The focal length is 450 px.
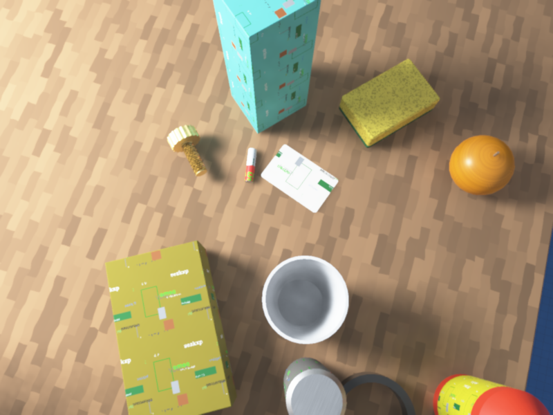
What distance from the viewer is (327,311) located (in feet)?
1.661

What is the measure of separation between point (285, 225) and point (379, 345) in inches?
7.13

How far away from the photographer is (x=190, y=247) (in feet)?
1.627

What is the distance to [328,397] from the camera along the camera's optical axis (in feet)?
1.288

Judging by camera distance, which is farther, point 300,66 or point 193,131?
point 193,131

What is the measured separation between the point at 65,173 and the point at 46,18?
0.237 m

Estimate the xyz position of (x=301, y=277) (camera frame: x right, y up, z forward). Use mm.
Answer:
(29, -82, 533)

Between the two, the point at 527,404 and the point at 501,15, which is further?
the point at 501,15

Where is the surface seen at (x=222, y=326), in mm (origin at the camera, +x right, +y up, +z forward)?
(-64, -141, 537)

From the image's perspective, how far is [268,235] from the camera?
563mm

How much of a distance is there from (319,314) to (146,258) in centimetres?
21.1

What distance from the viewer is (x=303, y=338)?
0.449m

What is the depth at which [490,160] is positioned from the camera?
1.696 feet

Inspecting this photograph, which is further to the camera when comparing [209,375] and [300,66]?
[300,66]

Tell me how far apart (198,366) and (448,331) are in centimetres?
29.3

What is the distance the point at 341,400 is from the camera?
392mm

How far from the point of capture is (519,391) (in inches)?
16.04

